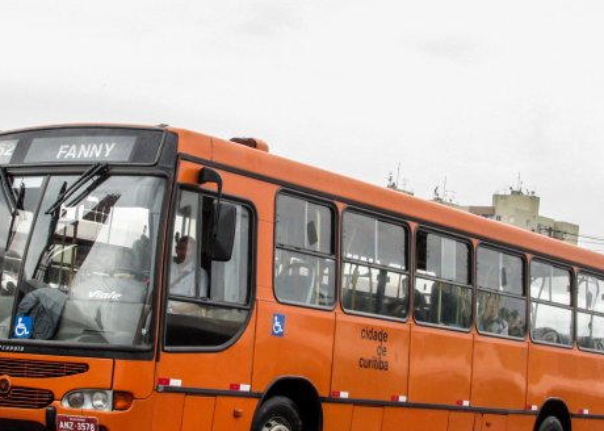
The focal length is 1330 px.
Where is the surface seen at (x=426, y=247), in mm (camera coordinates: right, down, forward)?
(1384, 359, 14816)

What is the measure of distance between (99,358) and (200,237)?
1422 millimetres

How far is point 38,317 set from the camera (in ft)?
35.1

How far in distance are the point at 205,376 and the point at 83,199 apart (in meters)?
1.82

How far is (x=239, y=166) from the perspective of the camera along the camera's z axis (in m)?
12.0

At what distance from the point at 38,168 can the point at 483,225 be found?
6535 millimetres

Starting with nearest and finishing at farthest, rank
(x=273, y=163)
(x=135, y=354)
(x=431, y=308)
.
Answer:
(x=135, y=354) → (x=273, y=163) → (x=431, y=308)

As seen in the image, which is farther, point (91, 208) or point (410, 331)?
point (410, 331)

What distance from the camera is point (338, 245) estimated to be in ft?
43.2

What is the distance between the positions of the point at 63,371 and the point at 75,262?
2.93 feet

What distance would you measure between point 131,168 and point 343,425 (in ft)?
12.1

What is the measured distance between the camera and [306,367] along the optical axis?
12595 millimetres

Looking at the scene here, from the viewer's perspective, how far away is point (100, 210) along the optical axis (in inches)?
434

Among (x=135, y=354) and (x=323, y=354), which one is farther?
(x=323, y=354)

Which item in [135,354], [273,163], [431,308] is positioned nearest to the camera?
[135,354]

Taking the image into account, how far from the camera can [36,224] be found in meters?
11.1

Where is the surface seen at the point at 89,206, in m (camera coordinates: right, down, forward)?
(-1.77, -0.07, 11.06)

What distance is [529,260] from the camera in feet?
56.0

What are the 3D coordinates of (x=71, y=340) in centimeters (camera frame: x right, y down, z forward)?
(-185, 100, 1058)

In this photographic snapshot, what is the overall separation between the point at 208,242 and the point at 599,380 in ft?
29.7

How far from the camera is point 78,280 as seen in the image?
10.7 meters

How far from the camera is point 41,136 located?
11.8 meters

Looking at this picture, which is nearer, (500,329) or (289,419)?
(289,419)
